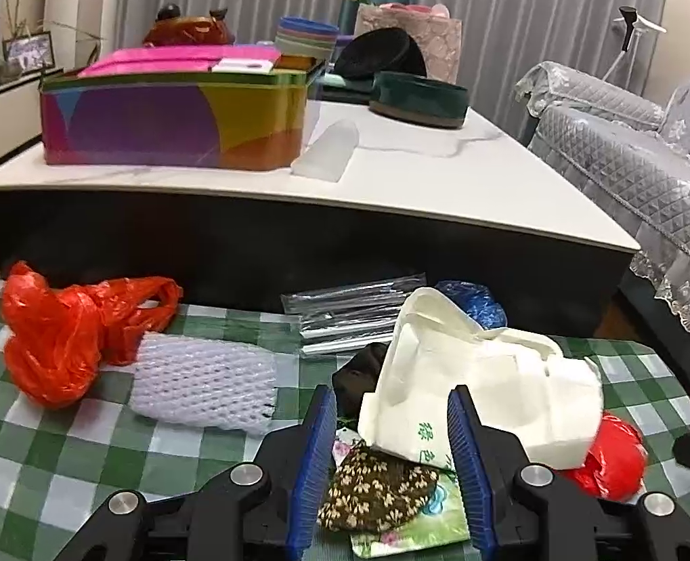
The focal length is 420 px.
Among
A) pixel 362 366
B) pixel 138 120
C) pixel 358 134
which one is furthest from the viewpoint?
pixel 358 134

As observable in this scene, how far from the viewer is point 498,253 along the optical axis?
0.292 m

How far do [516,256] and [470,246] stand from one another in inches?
1.52

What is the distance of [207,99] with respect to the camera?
0.267m

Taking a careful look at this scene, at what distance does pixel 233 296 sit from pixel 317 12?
188.9 cm

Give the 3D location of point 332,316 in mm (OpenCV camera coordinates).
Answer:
(-9, 26, 302)

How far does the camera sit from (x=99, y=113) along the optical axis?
0.267 meters

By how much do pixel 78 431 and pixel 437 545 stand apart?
0.216 meters

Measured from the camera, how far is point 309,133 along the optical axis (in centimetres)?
37.5

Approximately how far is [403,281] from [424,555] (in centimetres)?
18.5

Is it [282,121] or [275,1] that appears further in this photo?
[275,1]

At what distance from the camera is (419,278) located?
0.302 meters

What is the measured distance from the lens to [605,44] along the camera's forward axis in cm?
167.7

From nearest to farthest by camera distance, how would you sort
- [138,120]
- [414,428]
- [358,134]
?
[414,428]
[138,120]
[358,134]

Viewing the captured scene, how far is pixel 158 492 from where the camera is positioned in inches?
7.37

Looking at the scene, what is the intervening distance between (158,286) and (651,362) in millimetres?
436

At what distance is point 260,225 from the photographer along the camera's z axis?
11.07 inches

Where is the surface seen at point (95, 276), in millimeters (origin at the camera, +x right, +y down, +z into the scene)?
(-208, -4, 302)

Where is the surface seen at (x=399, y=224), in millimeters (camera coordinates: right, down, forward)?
(36, -38, 280)

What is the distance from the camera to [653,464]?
219 millimetres

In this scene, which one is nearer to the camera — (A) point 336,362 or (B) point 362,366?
(B) point 362,366

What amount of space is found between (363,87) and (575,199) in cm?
39.5

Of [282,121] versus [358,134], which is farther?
[358,134]
